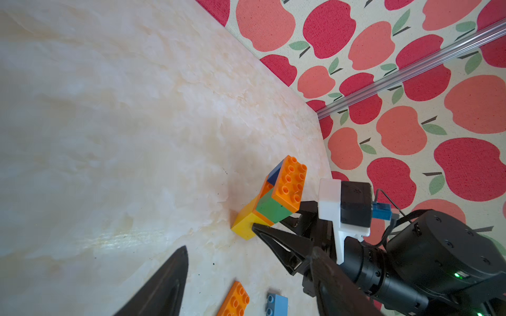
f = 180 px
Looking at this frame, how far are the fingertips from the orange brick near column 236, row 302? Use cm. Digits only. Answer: 20.5
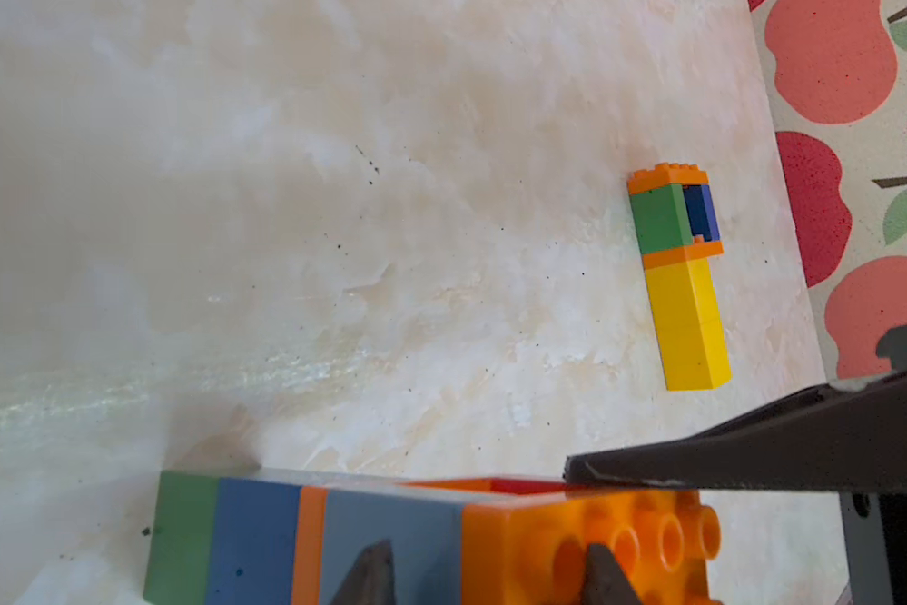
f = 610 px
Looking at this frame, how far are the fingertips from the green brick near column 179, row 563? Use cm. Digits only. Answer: 10.6
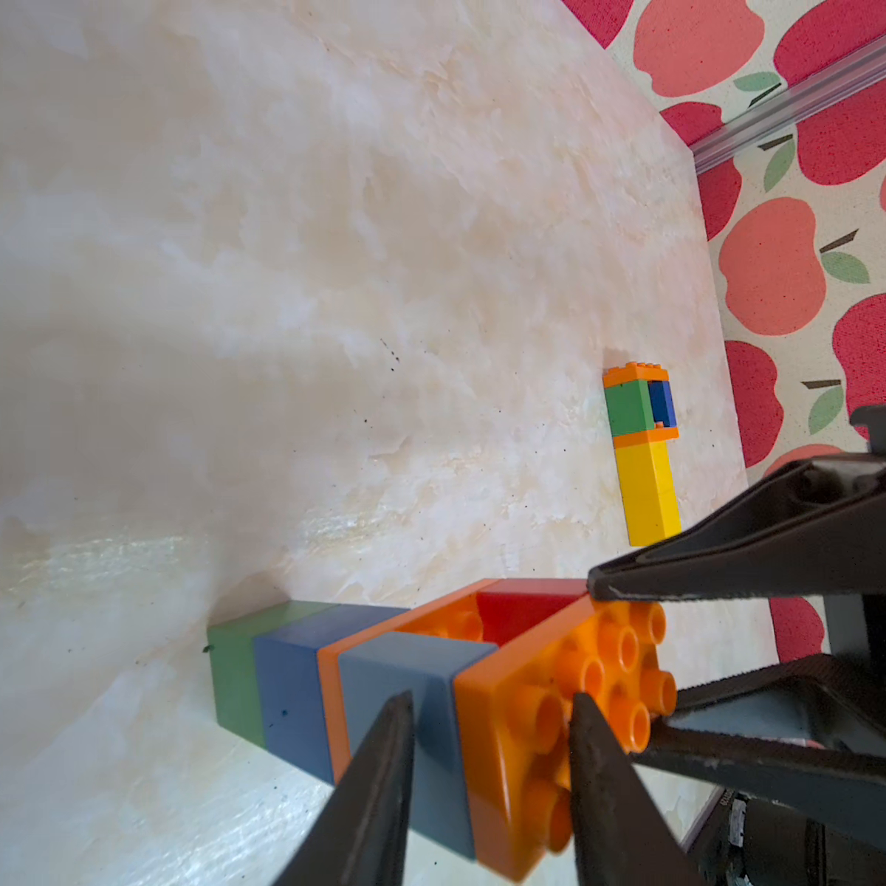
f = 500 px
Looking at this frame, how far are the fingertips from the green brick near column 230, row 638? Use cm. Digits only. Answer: 10.9
